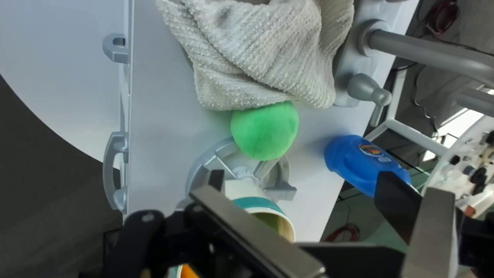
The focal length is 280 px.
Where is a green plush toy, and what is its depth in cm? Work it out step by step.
Pixel: (265, 131)
Endpoints: (233, 138), (298, 127)
Size in pixels = √((298 − 233)² + (138 − 127)²) = 66 px
True size ≈ 6.3 cm
Depth = focal length × true size / size in pixels = 280 × 6.3 / 66 = 26.7 cm
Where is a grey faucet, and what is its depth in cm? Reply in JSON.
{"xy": [428, 50], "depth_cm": 24.2}
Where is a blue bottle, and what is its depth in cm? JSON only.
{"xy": [357, 160], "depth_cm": 33.0}
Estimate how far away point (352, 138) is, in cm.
35.9
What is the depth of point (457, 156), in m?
1.495
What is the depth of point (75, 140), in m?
0.653
